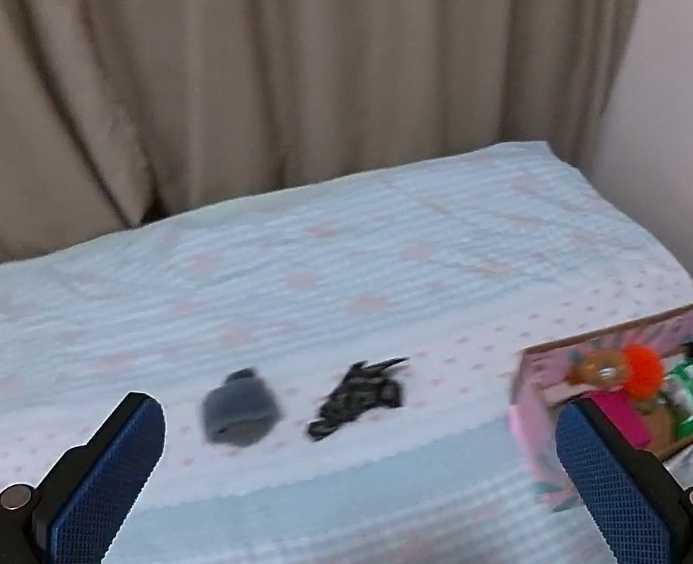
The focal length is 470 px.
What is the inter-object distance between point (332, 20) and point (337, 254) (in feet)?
1.31

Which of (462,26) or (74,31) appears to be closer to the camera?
(74,31)

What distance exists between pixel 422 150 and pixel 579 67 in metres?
0.42

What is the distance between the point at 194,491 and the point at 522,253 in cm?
59.8

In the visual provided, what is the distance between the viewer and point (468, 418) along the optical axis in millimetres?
544

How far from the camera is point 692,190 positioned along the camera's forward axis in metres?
0.73

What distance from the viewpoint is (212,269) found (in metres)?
0.75

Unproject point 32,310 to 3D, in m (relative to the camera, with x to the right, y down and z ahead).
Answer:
(-0.585, 0.056, 0.728)

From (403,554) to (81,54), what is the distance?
2.695 feet

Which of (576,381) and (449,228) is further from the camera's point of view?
(449,228)

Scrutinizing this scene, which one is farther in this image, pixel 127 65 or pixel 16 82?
pixel 127 65

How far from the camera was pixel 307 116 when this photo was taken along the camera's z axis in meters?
0.82

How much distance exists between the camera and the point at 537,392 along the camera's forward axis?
462 millimetres

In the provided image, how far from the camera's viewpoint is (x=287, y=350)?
0.64 meters

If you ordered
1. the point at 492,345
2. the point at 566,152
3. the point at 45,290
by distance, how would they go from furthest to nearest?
the point at 566,152
the point at 45,290
the point at 492,345

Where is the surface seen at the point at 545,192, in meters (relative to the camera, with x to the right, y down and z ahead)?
(0.372, -0.167, 0.810)

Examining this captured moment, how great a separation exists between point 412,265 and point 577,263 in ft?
0.91

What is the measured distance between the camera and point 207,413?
20.98 inches

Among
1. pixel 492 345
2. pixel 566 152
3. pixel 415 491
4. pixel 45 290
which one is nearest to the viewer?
pixel 415 491

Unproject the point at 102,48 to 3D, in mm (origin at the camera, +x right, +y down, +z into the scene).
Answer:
(-407, -382, 629)

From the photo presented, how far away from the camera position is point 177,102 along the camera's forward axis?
2.342 ft

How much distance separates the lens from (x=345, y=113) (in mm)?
858

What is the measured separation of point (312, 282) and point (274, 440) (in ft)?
0.88
